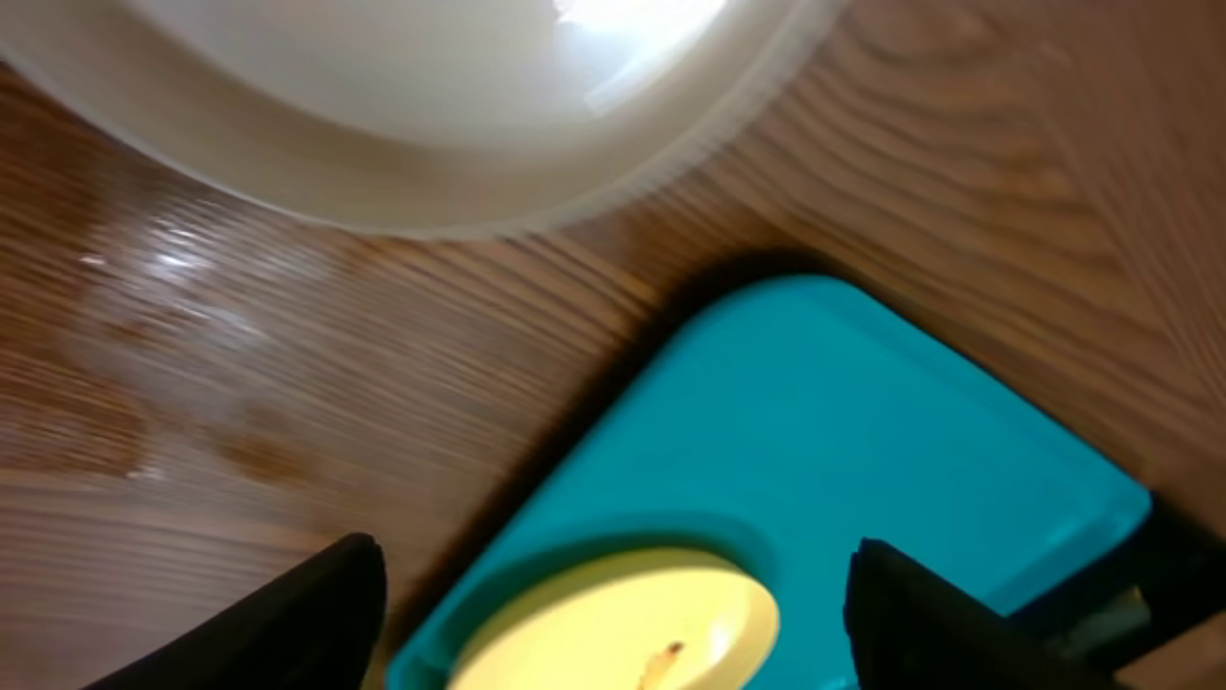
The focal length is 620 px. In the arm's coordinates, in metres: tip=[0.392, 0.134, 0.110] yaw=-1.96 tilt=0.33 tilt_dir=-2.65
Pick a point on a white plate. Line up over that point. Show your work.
White plate: pixel (418, 117)
Where the gripper would land: (517, 228)
Error right in the picture ~ -0.023 m
Error up in the picture ~ 0.034 m
Picture right, in the arm's axes = (cos(yaw), sin(yaw)) = (cos(-1.96), sin(-1.96)) = (-0.379, -0.925)
Picture up, in the arm's axes = (-sin(yaw), cos(yaw)) = (0.925, -0.379)
Move = error right * picture right + error up * picture up = -0.023 * (-0.379, -0.925) + 0.034 * (0.925, -0.379) = (0.040, 0.008) m
Target = tip + move = (0.392, 0.134) + (0.040, 0.008) = (0.432, 0.142) m
Distance to move = sqrt(0.040**2 + 0.008**2) = 0.041 m
Lined up before moving (within 0.02 m)? 0.041 >= 0.02, so no
